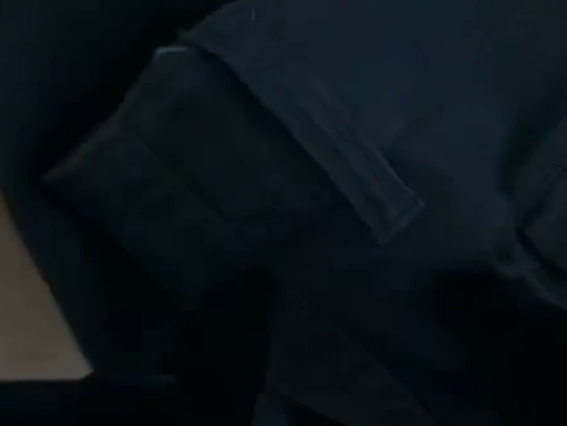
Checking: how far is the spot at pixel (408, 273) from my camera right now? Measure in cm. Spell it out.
Ten centimetres
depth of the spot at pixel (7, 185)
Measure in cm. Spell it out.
Eleven centimetres
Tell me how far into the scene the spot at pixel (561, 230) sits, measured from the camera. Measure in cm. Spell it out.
Eleven centimetres
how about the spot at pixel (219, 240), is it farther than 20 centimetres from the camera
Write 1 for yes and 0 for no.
0
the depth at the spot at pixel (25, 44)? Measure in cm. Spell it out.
Eleven centimetres
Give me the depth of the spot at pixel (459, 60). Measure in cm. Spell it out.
Eleven centimetres
